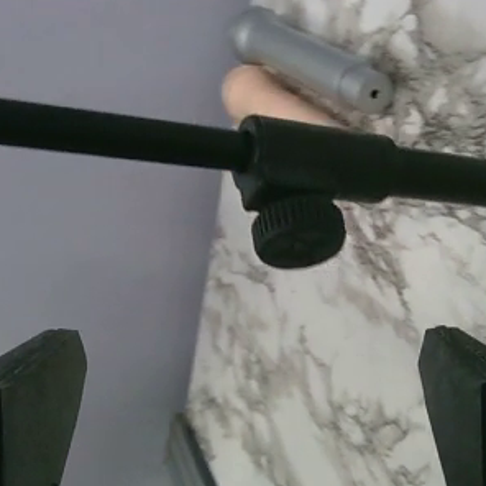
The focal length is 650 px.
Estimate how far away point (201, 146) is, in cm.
15.1
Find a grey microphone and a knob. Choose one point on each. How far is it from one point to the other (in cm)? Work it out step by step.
Grey microphone: pixel (342, 77), depth ~ 39.3 cm
Knob: pixel (298, 233), depth ~ 15.0 cm
Gap across the image ~ 10.8 cm
Depth gap = 39.3 - 15.0 = 24.3 cm
Straight-line distance = sqrt(gap across the image**2 + depth gap**2) = sqrt(10.8**2 + 24.3**2) = 26.6 cm
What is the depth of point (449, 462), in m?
0.124
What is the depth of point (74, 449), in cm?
78.1
